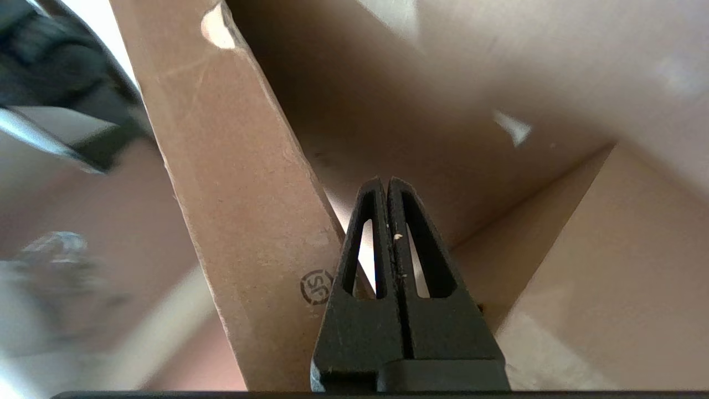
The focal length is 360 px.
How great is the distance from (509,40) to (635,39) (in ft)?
0.14

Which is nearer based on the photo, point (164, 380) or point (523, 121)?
point (523, 121)

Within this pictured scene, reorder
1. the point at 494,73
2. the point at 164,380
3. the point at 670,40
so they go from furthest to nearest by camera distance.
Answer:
the point at 164,380 > the point at 494,73 > the point at 670,40

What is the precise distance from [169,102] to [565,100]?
15.5 centimetres

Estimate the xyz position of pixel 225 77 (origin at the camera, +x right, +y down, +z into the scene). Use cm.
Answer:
(-5.2, -4.9, 14.1)

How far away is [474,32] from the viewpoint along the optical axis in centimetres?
14.6

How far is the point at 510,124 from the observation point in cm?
16.8

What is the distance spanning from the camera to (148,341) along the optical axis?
1.11m

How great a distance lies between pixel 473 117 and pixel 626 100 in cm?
6.4

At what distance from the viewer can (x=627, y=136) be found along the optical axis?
0.14 meters

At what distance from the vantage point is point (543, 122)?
0.514ft

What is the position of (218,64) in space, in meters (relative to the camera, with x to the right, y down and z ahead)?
(-0.055, -0.055, 0.142)

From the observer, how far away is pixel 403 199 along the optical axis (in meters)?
0.12

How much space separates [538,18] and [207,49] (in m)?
0.13

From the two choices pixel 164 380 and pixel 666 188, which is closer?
pixel 666 188

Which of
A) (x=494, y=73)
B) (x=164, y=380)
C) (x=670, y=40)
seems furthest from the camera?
(x=164, y=380)

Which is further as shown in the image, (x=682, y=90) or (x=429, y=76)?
(x=429, y=76)

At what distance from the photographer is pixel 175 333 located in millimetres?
1099

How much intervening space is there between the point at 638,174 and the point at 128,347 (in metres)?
1.35

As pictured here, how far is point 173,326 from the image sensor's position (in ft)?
3.65

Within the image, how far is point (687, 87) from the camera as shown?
112mm

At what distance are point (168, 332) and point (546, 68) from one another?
1.26 metres

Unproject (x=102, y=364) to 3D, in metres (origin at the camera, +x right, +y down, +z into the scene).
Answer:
(-0.774, 0.501, 1.082)
